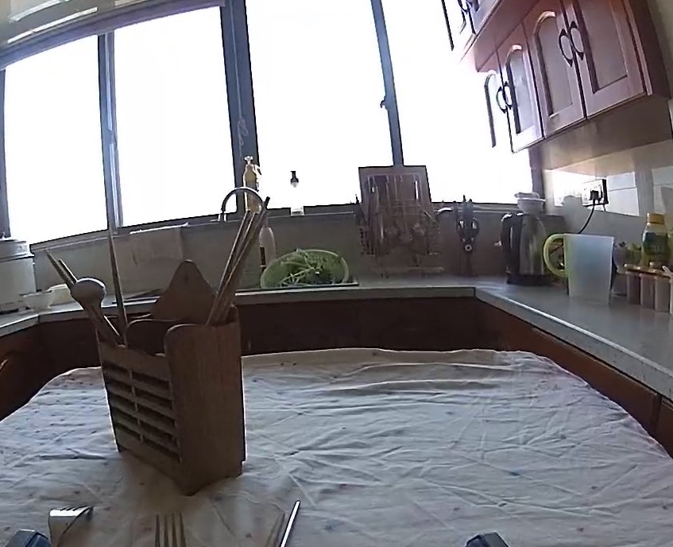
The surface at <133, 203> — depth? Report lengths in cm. 218.7 cm.
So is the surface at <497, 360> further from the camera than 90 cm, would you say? No.
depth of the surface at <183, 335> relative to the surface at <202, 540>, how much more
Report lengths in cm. 7.0 cm.
